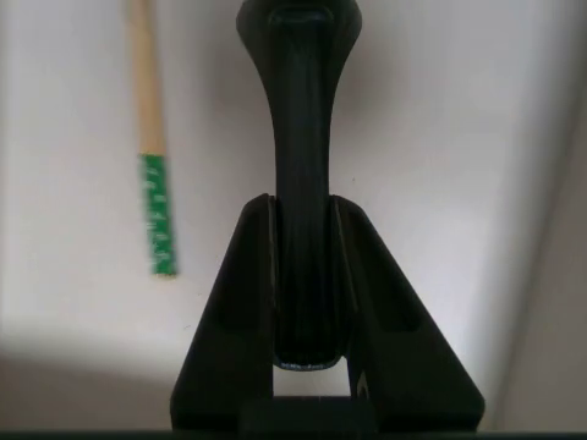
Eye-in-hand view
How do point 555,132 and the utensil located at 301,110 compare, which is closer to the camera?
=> The utensil located at 301,110.
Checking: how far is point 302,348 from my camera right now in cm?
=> 11.1 centimetres.
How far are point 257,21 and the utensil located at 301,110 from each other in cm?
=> 3.7 centimetres.
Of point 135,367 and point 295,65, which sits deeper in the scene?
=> Point 135,367.
